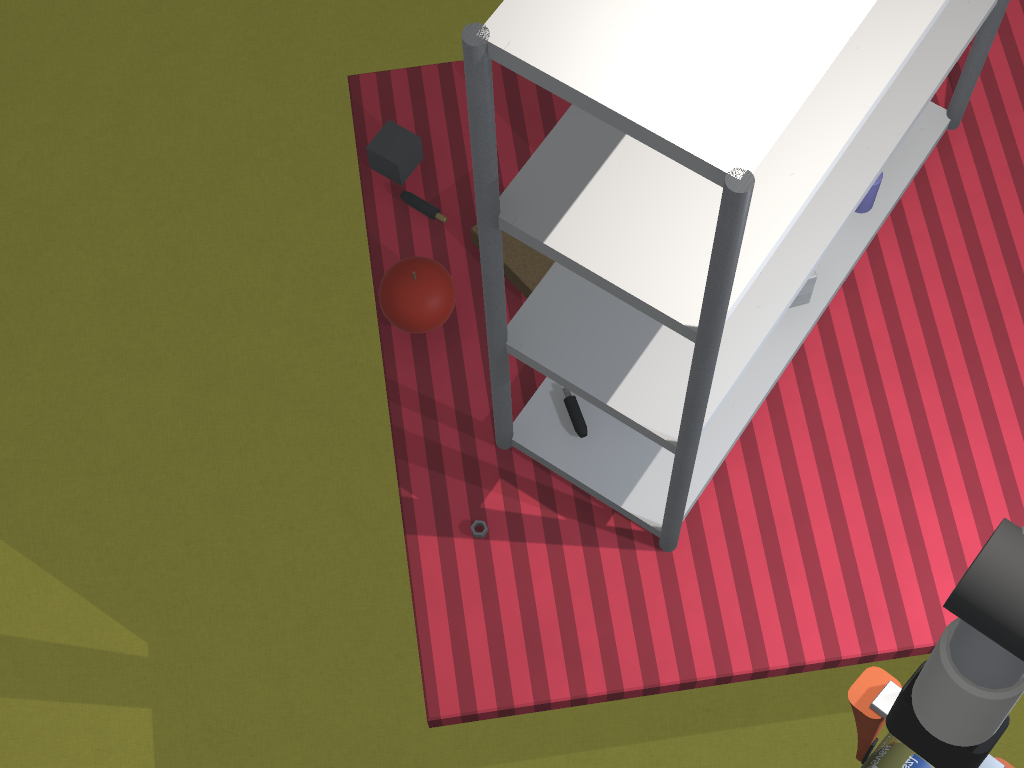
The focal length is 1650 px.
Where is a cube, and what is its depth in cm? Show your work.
Position in the image: (395, 152)
Edge pixels: (372, 139), (417, 165)
Span in the image = √((417 - 372)² + (165 - 139)²) = 52 px
Actual span ≈ 4.8 cm
Distance = focal length · actual span / span in the image = 1650 · 4.8 / 52 = 152.3 cm
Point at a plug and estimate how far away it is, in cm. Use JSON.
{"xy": [575, 413], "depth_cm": 140.4}
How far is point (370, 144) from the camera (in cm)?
150.8
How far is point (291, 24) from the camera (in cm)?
253.8
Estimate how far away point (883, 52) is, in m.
1.11
